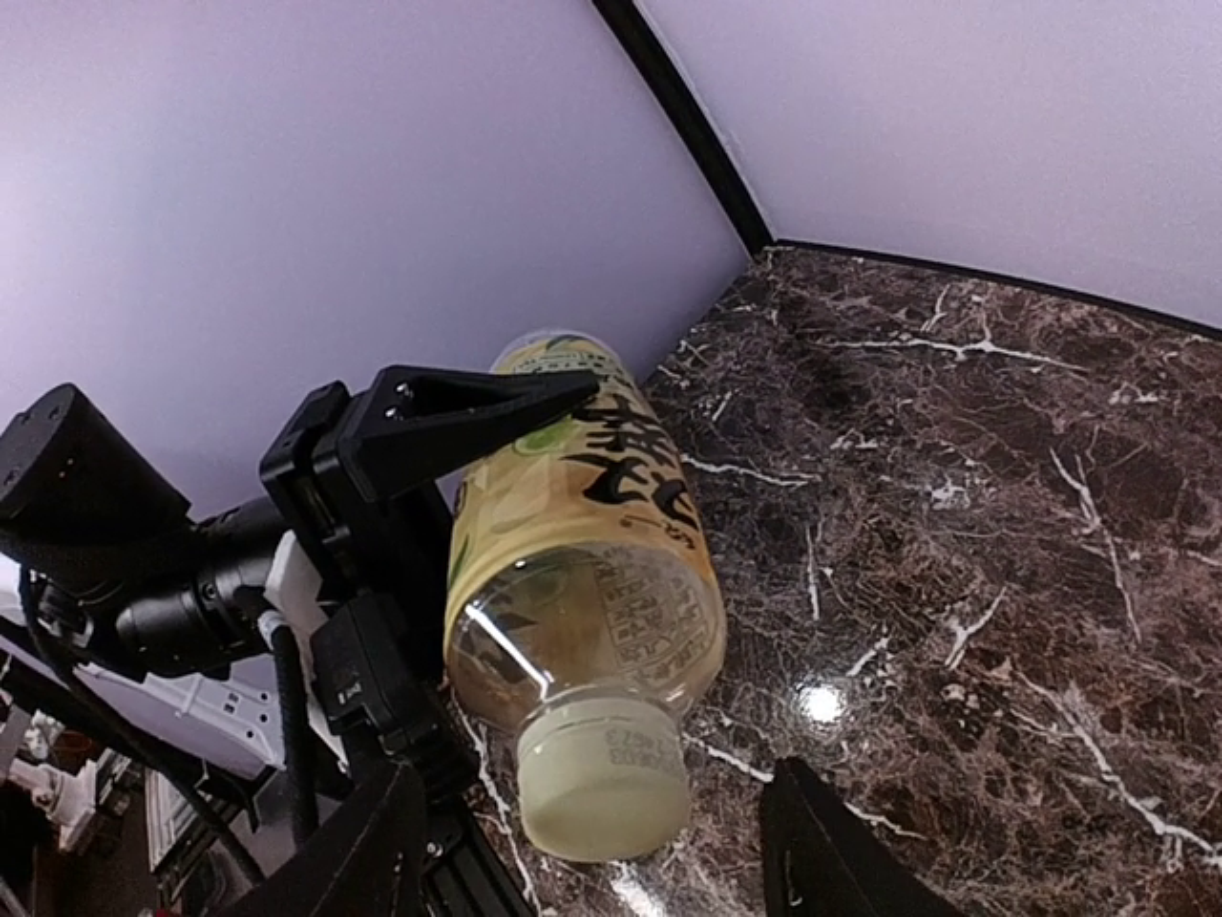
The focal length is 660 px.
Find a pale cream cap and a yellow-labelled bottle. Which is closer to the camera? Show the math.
Pale cream cap: at (604, 793), depth ≈ 9.7 cm
Yellow-labelled bottle: at (583, 612), depth ≈ 12.9 cm
Comparison: 9.7 < 12.9
Answer: pale cream cap
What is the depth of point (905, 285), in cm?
61.6
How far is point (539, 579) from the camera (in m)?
0.132
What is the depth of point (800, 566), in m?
0.502
